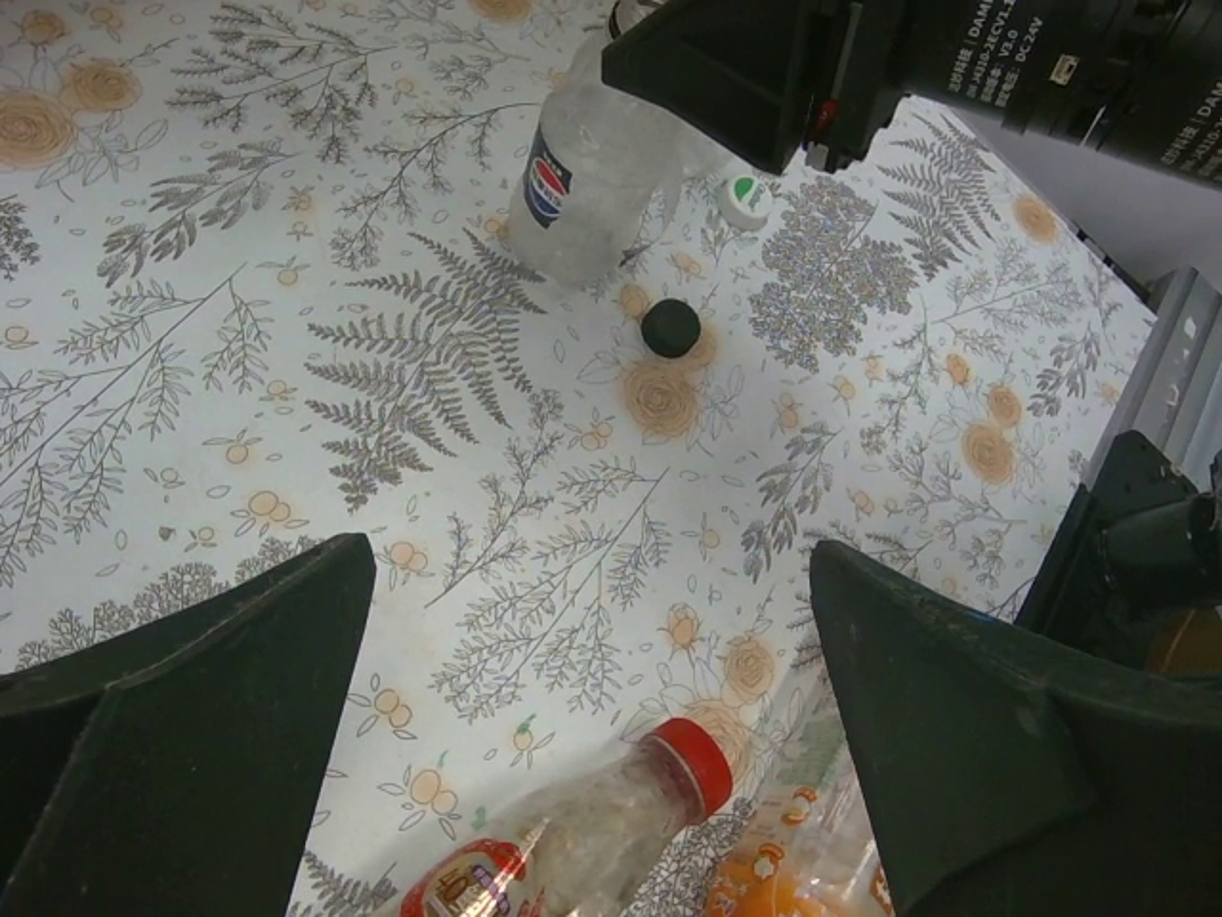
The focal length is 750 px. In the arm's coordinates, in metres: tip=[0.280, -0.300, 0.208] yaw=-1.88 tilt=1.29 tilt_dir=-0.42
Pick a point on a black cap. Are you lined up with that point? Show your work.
Black cap: pixel (673, 323)
Where the gripper would land, going straight down: (438, 669)
Gap right in the picture ≈ 0.104 m
Gap up in the picture ≈ 0.179 m
Picture right, in the arm's axes = (cos(yaw), sin(yaw)) = (cos(-1.88), sin(-1.88)) = (-0.304, -0.953)
Picture up, in the arm's axes = (-sin(yaw), cos(yaw)) = (0.953, -0.304)
Move = gap right * picture right + gap up * picture up = 0.104 * (-0.304, -0.953) + 0.179 * (0.953, -0.304) = (0.139, -0.154) m
Target = tip + move = (0.280, -0.300) + (0.139, -0.154) = (0.419, -0.454) m
Distance to move = sqrt(0.139^2 + (-0.154)^2) = 0.207 m
Lined up (within 0.02 m)? 0.207 >= 0.02, so no
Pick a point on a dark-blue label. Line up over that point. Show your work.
Dark-blue label: pixel (548, 182)
Where the gripper would land, going straight down: (438, 669)
Gap right in the picture ≈ 0.018 m
Gap up in the picture ≈ 0.196 m
Picture right, in the arm's axes = (cos(yaw), sin(yaw)) = (cos(-1.88), sin(-1.88)) = (-0.304, -0.953)
Picture up, in the arm's axes = (-sin(yaw), cos(yaw)) = (0.953, -0.304)
Move = gap right * picture right + gap up * picture up = 0.018 * (-0.304, -0.953) + 0.196 * (0.953, -0.304) = (0.181, -0.077) m
Target = tip + move = (0.280, -0.300) + (0.181, -0.077) = (0.461, -0.377) m
Distance to move = sqrt(0.181^2 + (-0.077)^2) = 0.197 m
Lined up before moving (within 0.02 m)? 0.197 >= 0.02, so no
